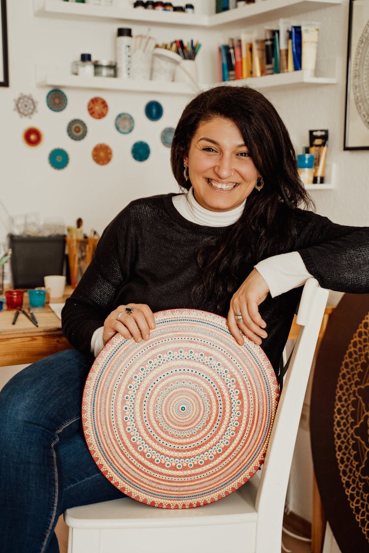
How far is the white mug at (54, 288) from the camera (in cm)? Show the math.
Opposite edges: (54, 275), (54, 299)
Real span ~ 8.5 cm
Apparent span = 299 - 275 = 24 px
Focal length ~ 620 px
Depth = focal length * real span / apparent span = 620 * 8.5 / 24 = 219.6 cm
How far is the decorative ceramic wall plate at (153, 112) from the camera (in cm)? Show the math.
Opposite edges: (153, 100), (153, 121)
Real span ~ 8.9 cm
Apparent span = 121 - 100 = 21 px
Depth = focal length * real span / apparent span = 620 * 8.9 / 21 = 262.8 cm
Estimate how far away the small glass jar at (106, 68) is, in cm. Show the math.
Opposite edges: (94, 68), (116, 68)
Real span ~ 8.6 cm
Apparent span = 116 - 94 = 22 px
Depth = focal length * real span / apparent span = 620 * 8.6 / 22 = 242.4 cm
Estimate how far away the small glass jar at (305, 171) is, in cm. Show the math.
Opposite edges: (305, 153), (305, 186)
Real span ~ 11.4 cm
Apparent span = 186 - 153 = 33 px
Depth = focal length * real span / apparent span = 620 * 11.4 / 33 = 214.2 cm
